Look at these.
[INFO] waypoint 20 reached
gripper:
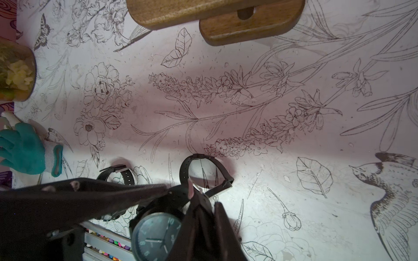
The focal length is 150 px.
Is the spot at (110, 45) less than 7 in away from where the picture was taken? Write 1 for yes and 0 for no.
0
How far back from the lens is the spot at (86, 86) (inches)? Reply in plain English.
12.4 in.
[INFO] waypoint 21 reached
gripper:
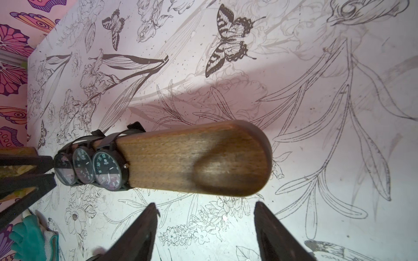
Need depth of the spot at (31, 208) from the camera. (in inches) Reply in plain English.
Maybe 18.5 in.
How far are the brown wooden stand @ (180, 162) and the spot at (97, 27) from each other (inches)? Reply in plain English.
Close to 15.9 in.
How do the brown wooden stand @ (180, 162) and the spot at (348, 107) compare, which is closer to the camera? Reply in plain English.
Pretty sure it's the brown wooden stand @ (180, 162).
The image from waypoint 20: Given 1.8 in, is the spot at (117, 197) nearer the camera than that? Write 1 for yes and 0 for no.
0
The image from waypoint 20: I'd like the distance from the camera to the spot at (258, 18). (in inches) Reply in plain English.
Roughly 7.0 in.
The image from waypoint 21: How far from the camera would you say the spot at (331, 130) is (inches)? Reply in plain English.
Its depth is about 5.5 in.
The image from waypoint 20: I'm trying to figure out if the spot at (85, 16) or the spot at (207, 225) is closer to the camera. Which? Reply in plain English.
The spot at (207, 225), I think.
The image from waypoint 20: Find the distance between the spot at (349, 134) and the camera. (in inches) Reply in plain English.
6.5 in, roughly.
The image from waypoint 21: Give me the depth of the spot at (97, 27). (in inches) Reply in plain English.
13.3 in, roughly.
